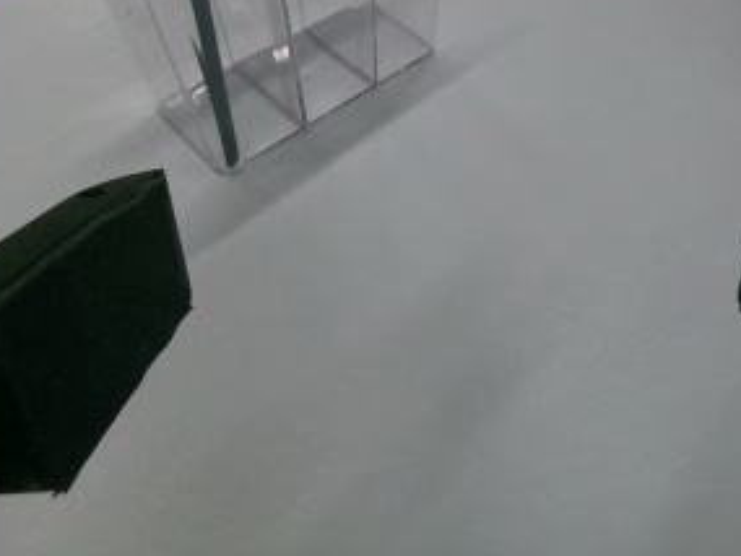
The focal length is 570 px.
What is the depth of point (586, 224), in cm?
23.2
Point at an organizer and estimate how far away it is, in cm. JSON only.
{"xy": [276, 19], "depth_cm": 20.0}
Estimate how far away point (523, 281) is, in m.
0.216
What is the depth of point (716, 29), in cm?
31.1
